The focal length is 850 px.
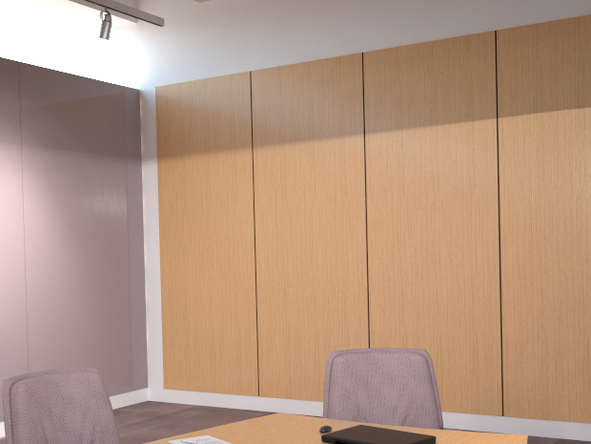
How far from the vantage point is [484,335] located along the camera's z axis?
258 inches

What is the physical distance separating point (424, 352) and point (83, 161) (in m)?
4.51

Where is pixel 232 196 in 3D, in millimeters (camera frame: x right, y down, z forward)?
(-579, -233, 7698)

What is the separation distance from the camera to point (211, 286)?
25.6 ft

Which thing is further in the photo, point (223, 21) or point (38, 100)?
point (223, 21)

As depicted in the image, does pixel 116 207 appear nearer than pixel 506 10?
No

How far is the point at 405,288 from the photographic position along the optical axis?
22.6 feet

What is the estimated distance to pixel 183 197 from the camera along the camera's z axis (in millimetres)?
7965

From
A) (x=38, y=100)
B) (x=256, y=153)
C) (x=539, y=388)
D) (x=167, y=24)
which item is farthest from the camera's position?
(x=167, y=24)

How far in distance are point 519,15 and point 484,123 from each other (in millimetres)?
813

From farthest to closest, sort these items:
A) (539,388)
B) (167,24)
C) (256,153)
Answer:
1. (167,24)
2. (256,153)
3. (539,388)

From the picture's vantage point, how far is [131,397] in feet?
26.0

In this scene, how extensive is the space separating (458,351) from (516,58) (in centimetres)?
225

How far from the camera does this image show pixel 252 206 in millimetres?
7591

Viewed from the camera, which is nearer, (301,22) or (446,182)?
(446,182)

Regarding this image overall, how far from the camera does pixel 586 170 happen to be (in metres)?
6.24

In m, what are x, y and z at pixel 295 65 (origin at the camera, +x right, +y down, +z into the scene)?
(0.00, -1.34, 7.40)

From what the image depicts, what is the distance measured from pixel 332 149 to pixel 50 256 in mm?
2563

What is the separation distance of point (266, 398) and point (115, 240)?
6.67 feet

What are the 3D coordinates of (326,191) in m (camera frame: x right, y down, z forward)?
(0.26, -0.26, 7.24)

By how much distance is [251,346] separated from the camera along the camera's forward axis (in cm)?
757

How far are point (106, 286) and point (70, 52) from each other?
87.5 inches

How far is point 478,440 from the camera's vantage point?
2908 mm
